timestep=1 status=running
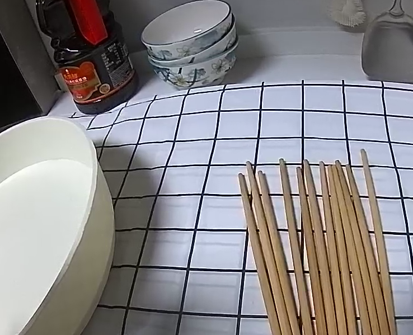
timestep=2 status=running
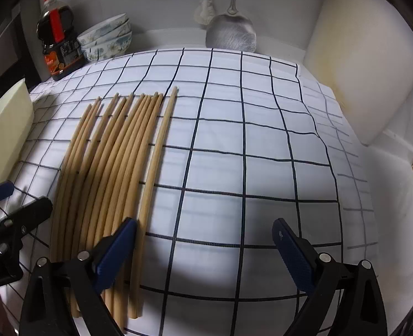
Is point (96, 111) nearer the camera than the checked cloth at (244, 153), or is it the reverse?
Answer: The checked cloth at (244, 153)
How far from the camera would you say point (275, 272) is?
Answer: About 9.5 centimetres
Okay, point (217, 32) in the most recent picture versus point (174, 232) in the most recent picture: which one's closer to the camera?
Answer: Point (174, 232) in the most recent picture
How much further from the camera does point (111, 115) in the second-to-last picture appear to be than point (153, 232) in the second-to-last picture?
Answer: About 14.4 centimetres
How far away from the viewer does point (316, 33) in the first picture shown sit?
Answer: About 46.1 centimetres
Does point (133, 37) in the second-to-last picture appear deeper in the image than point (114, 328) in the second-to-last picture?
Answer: Yep
